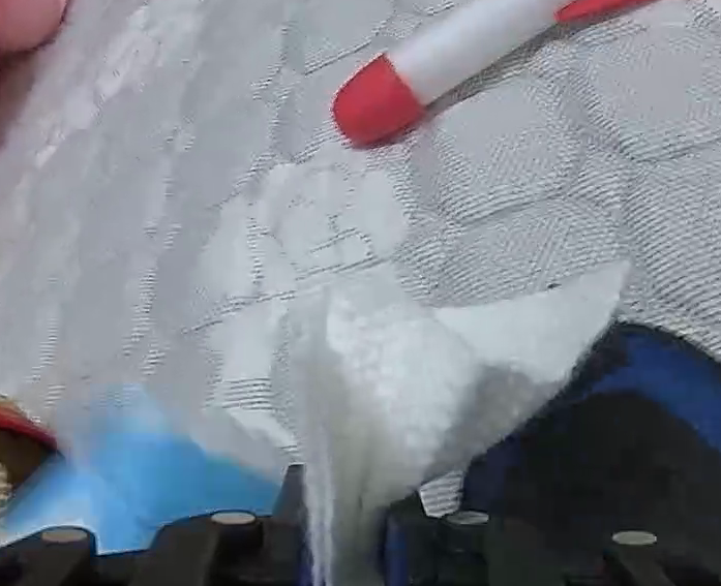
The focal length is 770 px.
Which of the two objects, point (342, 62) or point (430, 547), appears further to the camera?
point (342, 62)

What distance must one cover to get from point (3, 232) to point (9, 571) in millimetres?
460

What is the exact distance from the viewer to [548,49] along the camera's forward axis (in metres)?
0.309

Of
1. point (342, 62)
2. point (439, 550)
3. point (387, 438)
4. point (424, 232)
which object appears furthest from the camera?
point (342, 62)

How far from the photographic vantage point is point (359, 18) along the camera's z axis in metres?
0.395

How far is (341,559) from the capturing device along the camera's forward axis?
11.2cm

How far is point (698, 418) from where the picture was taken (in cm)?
19.4

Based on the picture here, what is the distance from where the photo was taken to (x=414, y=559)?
92mm

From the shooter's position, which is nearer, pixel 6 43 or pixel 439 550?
pixel 439 550

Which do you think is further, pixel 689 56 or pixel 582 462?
pixel 689 56

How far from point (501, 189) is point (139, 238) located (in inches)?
7.81

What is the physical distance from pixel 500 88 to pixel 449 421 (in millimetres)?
220

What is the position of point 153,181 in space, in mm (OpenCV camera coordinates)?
(-114, -62, 412)

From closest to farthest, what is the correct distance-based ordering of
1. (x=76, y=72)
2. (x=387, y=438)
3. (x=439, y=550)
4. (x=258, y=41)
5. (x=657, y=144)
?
(x=439, y=550)
(x=387, y=438)
(x=657, y=144)
(x=258, y=41)
(x=76, y=72)

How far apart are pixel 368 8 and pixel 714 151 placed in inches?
8.67

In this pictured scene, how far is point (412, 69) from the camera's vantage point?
1.005 ft

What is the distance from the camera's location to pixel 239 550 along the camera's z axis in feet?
0.307

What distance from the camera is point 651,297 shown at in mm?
228

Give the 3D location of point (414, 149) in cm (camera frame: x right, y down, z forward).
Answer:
(2.2, -6.0, 31.8)

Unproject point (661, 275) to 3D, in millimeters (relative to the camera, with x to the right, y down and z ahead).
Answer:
(95, -6, 230)

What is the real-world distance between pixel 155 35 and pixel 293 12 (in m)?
0.136

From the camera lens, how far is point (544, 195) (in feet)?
0.887

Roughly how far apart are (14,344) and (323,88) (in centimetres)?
22.0
